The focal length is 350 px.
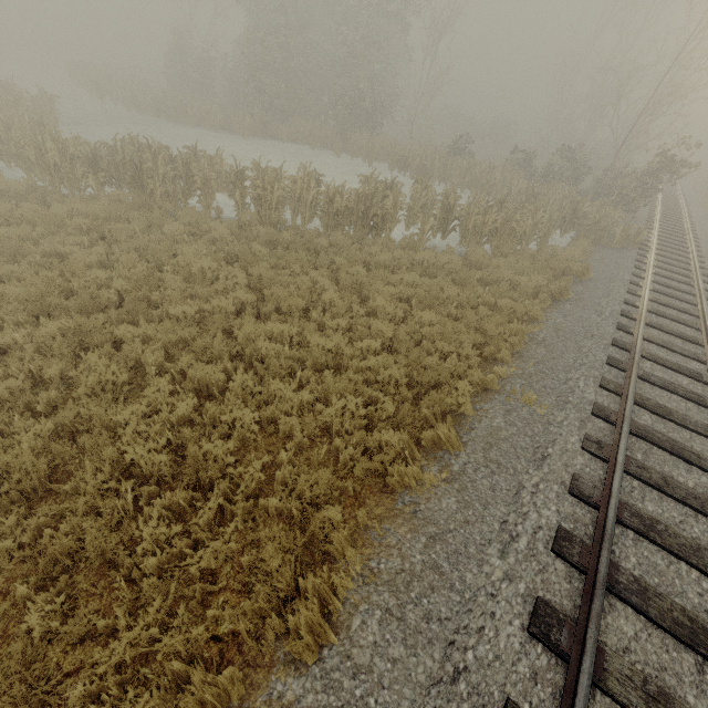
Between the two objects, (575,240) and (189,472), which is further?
(575,240)

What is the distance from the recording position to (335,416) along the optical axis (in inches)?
238

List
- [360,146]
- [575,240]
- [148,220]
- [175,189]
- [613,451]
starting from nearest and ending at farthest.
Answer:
[613,451] < [148,220] < [175,189] < [575,240] < [360,146]

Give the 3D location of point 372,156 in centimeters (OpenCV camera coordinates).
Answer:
(128, -1382, 2478)

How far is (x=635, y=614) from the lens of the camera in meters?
3.89

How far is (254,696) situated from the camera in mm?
3254

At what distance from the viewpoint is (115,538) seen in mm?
4016

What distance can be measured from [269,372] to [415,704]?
4.76m

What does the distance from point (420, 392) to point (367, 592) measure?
390 cm

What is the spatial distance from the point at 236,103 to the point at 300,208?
87.8 ft

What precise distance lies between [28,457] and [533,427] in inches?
291

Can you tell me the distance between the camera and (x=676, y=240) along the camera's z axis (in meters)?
17.6

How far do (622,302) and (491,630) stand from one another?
10.6 m

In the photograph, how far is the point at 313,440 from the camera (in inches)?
233

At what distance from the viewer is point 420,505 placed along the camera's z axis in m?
4.84

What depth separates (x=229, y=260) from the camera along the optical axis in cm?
1049

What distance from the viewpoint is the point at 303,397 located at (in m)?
6.18

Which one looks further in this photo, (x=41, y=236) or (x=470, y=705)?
(x=41, y=236)

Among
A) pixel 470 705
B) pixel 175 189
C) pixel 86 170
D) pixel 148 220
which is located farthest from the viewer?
pixel 86 170

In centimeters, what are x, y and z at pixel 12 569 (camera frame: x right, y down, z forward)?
(-382, 241, 396)

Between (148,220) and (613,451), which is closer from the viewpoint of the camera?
(613,451)

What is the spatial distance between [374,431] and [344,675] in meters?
3.10
